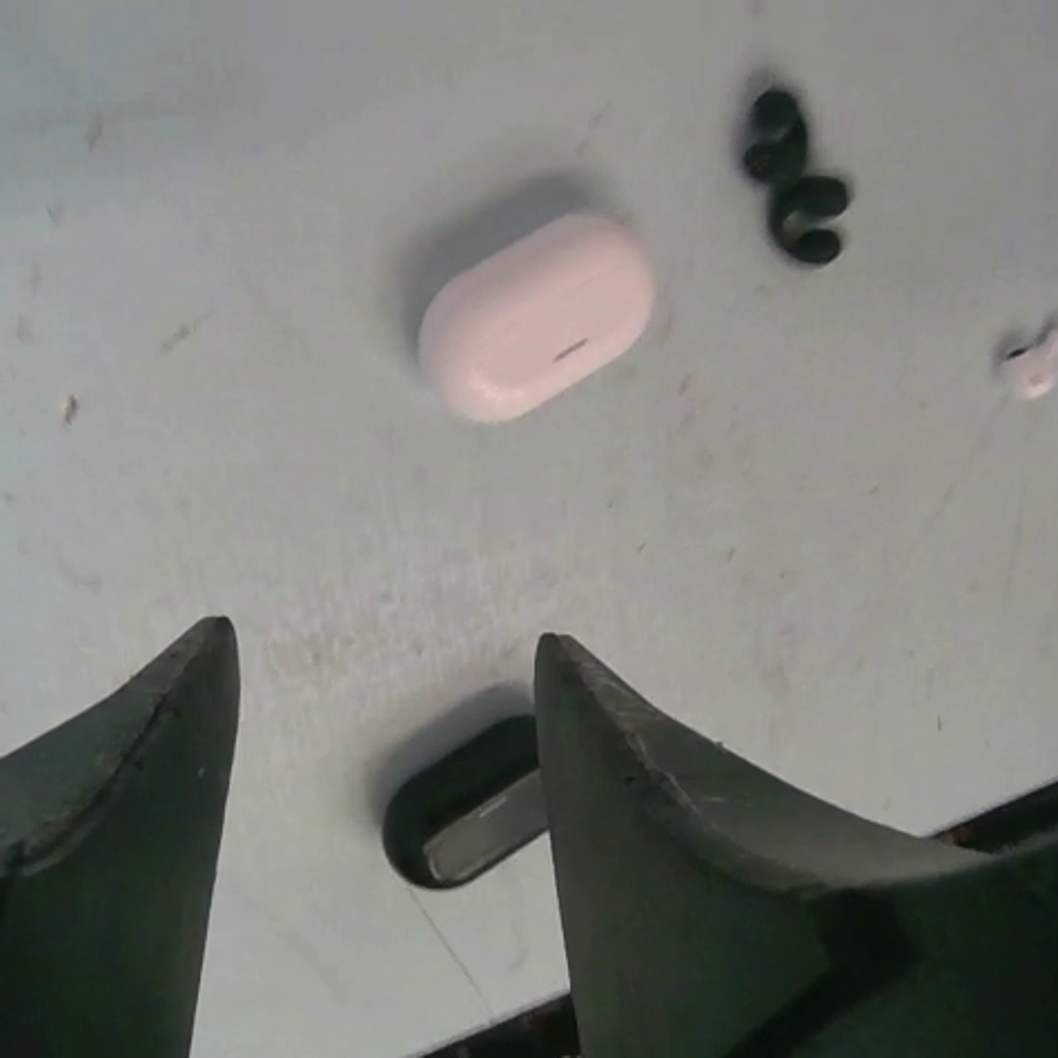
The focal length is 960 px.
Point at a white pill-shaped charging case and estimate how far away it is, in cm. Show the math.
Location: (546, 310)
Endpoints: (432, 380), (644, 252)
Apparent size = √((644 − 432)² + (380 − 252)²) = 248 px
Physical size ≈ 6.4 cm
Distance from the camera = focal length × physical size ÷ apparent size = 960 × 6.4 ÷ 248 = 24.8 cm
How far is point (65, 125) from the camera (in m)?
0.209
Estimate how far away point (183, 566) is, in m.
0.250
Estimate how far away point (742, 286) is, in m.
0.284
